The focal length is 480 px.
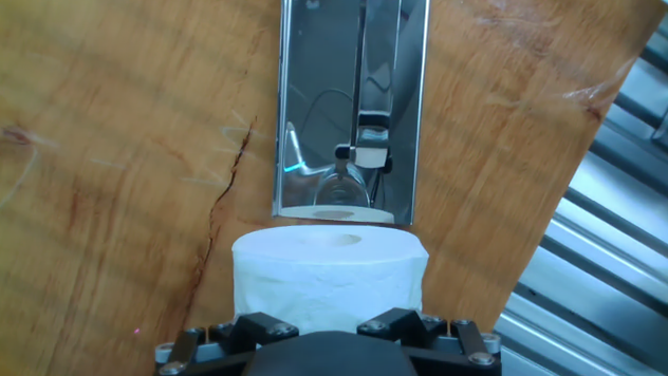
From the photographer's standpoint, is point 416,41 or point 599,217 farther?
point 599,217

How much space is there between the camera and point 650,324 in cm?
36.7

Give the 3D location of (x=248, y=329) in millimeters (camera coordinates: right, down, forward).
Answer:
(-28, 46, 156)

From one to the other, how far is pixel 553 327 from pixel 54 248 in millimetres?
359

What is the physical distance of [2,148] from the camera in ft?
1.03

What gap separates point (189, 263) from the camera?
1.086 ft

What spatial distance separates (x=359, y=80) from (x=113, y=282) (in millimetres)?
217

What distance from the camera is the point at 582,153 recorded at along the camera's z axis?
0.35 m

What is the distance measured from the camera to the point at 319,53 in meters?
0.32

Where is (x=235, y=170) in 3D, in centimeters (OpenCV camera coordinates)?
(-6.8, -1.2, 32.9)

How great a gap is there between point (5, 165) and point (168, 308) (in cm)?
14.2

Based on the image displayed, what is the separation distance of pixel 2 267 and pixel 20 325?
0.135 feet

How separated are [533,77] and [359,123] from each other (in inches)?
5.14

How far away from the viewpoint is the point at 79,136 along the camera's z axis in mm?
318

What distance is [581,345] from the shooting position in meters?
0.36

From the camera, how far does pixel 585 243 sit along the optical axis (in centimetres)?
35.7

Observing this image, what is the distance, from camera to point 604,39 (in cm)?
34.5

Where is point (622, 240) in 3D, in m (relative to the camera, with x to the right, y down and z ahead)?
(0.216, 0.039, 0.360)

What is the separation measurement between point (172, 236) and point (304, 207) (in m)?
0.09

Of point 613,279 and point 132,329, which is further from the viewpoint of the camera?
point 613,279

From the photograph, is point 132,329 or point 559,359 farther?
point 559,359
